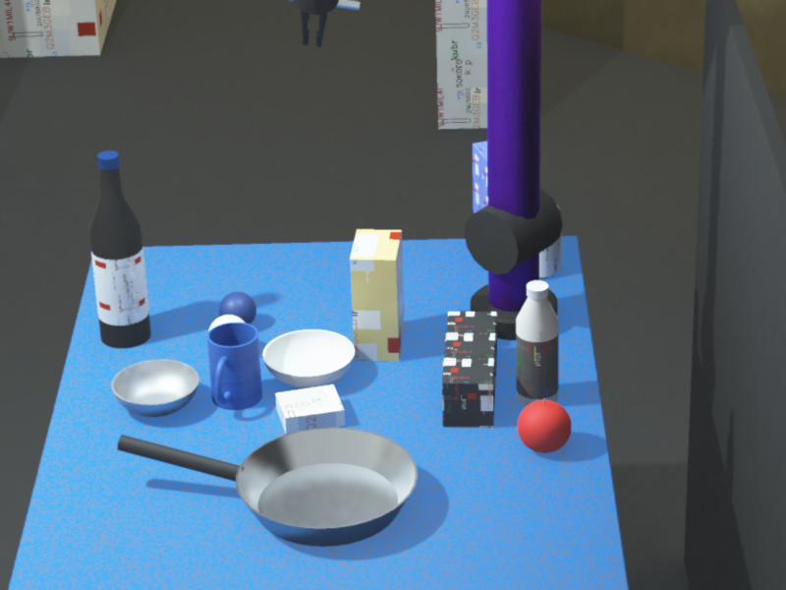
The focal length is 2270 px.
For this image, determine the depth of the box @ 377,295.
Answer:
I'd estimate 328 centimetres.
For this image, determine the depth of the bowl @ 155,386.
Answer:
I'd estimate 327 centimetres.
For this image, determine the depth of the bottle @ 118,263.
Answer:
I'd estimate 332 centimetres.
